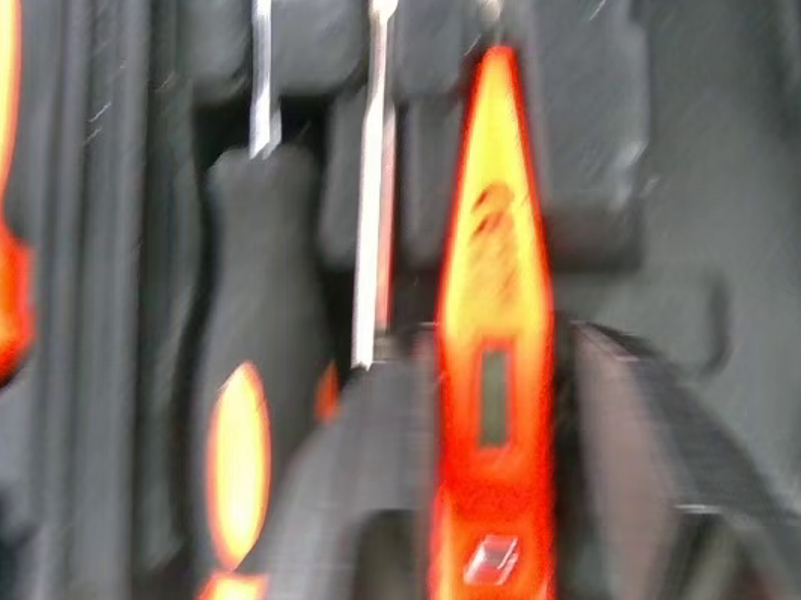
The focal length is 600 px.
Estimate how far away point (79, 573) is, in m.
0.097
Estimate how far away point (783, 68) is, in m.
0.107
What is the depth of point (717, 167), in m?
0.108
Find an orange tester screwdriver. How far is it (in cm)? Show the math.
Location: (493, 521)
Edge pixels: (439, 349), (551, 351)
Apparent span = √((551 − 439)² + (351 − 349)²) = 112 px
True span ≈ 1.9 cm
Distance from the camera = focal length × true span ÷ apparent span = 600 × 1.9 ÷ 112 = 10.2 cm
